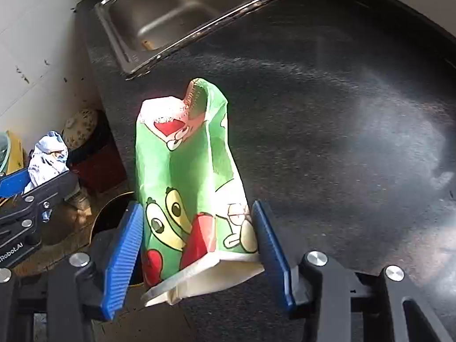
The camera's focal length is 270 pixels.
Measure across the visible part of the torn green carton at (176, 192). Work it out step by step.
Physical size ~ 4.9 cm
Opposite edges: (139, 200), (240, 179)
Size in pixels = sqrt((240 - 139)**2 + (200 - 179)**2) = 103 px
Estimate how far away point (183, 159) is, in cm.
13.5
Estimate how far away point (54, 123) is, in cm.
123.4
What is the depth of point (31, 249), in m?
0.128
